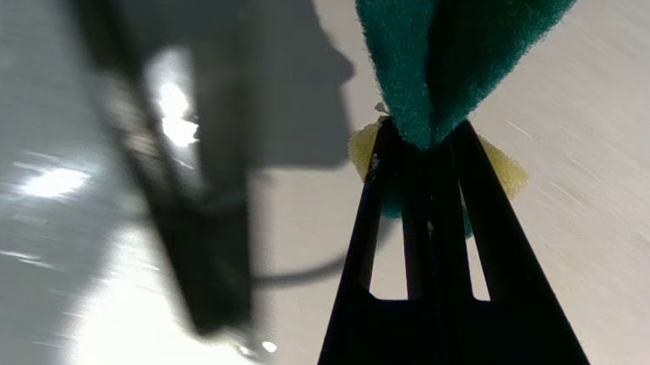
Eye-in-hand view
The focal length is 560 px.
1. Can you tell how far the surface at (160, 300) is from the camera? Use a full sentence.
The surface at (160, 300) sits 34.5 centimetres from the camera.
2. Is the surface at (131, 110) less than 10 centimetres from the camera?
no
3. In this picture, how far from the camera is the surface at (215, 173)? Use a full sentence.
In this image, the depth of the surface at (215, 173) is roughly 34.1 centimetres.
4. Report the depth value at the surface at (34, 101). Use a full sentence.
From the viewpoint of this photo, the surface at (34, 101) is 31.2 centimetres away.
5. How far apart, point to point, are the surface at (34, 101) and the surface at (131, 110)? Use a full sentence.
The segment joining the surface at (34, 101) and the surface at (131, 110) has a length of 4.9 centimetres.
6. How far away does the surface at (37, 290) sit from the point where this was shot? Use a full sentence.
The camera sees the surface at (37, 290) at a depth of 32.6 centimetres.
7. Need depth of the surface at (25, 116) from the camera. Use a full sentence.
The z-distance from the camera to the surface at (25, 116) is 31.1 centimetres.
